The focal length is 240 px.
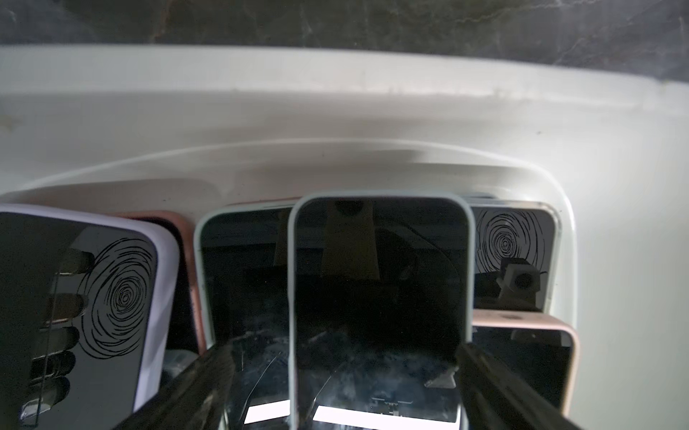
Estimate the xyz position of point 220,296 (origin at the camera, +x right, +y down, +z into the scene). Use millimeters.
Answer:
(-50, 31, 100)

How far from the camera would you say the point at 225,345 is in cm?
9.4

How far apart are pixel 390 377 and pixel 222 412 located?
0.07 meters

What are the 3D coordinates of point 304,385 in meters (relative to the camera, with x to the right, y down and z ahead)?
(-0.016, 0.065, 0.100)

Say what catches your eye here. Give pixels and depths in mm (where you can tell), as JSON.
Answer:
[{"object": "mint-cased phone", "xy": [380, 278], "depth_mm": 96}, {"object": "storage box", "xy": [336, 111]}]

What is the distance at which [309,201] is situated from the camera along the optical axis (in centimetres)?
9.5

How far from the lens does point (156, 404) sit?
0.06 meters

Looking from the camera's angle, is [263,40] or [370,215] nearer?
[370,215]

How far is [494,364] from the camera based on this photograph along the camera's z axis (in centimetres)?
7.6

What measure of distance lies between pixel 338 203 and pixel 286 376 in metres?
0.08

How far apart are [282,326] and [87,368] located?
7.8 cm

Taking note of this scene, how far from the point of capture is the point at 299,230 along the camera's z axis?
96 mm

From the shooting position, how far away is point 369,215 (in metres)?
0.09

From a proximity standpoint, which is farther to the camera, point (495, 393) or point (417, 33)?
point (417, 33)

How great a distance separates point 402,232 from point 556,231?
0.09m

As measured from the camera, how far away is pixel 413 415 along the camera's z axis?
0.10m

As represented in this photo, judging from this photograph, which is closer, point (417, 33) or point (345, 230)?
point (345, 230)

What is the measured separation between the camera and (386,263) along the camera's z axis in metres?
0.10
